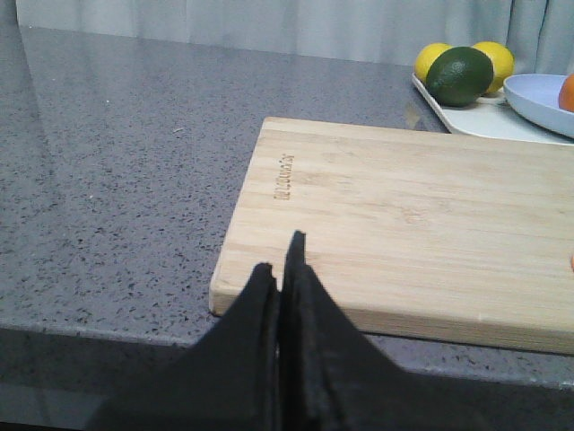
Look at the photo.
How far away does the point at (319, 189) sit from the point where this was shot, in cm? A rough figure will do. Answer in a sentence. In this image, the depth of the point at (319, 189) is roughly 29 cm.
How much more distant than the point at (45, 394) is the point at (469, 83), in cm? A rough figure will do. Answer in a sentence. The point at (469, 83) is more remote from the camera than the point at (45, 394) by 30 cm.
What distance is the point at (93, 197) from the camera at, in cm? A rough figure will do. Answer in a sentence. Measured from the camera, the point at (93, 197) is 29 cm away.
